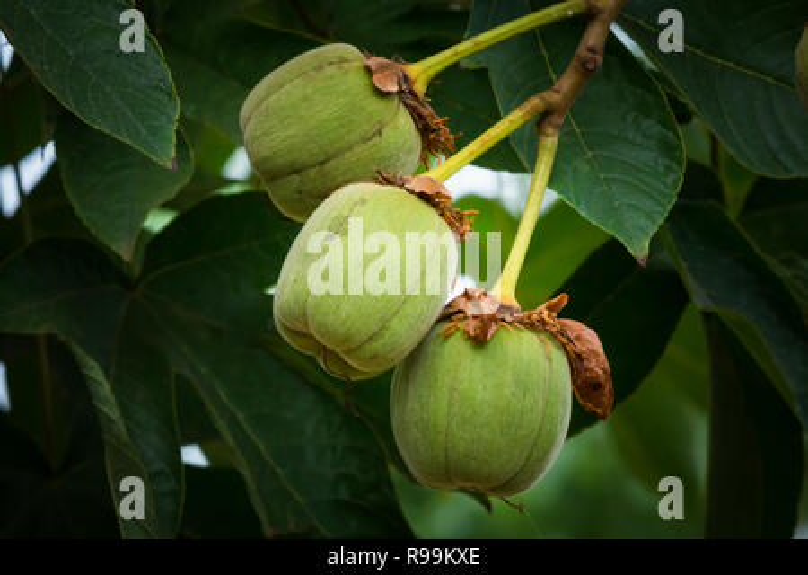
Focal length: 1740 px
* **the cluster of green pod seen at column 395, row 329 depth value:** 46.4 centimetres.
* **the cluster of green pod seen at column 395, row 329 tip-to-tip length:** 13.2 centimetres.
* **approx. length of the green stem seen at column 526, row 220:** 5.1 centimetres.
* **depth of the green fruit pod seen at column 365, row 279:** 45.9 centimetres.
* **the green fruit pod seen at column 365, row 279 width estimate:** 5.0 centimetres.
